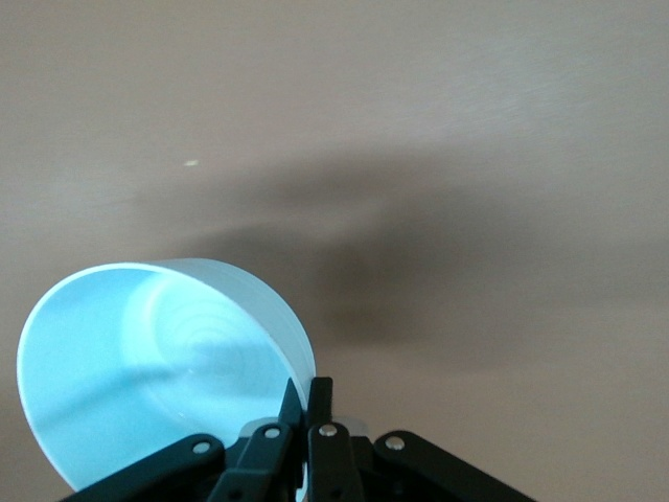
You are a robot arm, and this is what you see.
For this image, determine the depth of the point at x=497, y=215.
0.251 m

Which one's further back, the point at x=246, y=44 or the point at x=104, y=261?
the point at x=104, y=261

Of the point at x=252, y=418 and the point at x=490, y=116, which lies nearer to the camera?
the point at x=252, y=418

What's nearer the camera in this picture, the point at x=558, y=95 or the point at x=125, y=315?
the point at x=125, y=315

